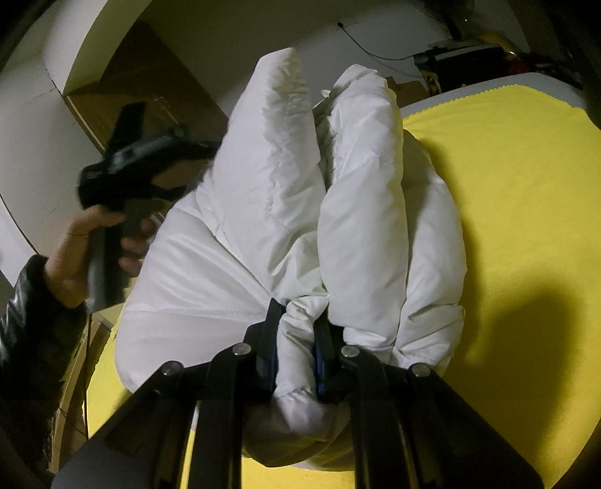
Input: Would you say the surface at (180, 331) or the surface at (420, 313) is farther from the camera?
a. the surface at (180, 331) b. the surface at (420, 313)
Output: a.
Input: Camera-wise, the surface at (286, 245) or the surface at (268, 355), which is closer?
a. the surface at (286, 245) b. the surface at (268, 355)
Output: b.
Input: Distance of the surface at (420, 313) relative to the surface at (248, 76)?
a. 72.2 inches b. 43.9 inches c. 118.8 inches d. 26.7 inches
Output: a.
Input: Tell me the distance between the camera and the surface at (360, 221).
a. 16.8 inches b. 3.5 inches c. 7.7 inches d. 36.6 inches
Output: b.
